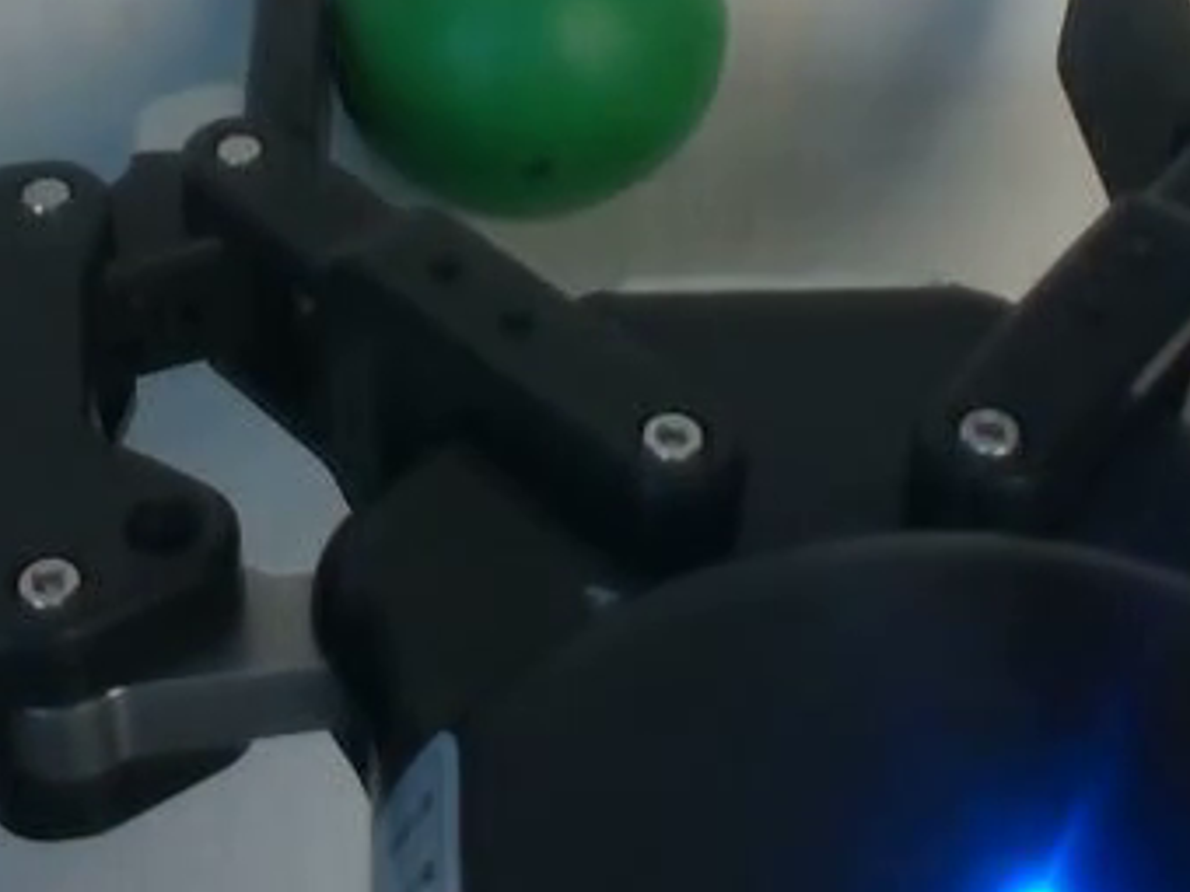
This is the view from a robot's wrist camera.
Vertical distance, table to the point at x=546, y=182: 45 millimetres
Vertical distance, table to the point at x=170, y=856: 0 millimetres
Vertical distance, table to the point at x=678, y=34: 39 millimetres
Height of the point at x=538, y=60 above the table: 45 millimetres
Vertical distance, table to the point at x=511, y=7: 42 millimetres
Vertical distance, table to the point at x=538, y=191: 44 millimetres
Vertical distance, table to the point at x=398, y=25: 38 millimetres
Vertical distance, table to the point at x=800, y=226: 0 millimetres
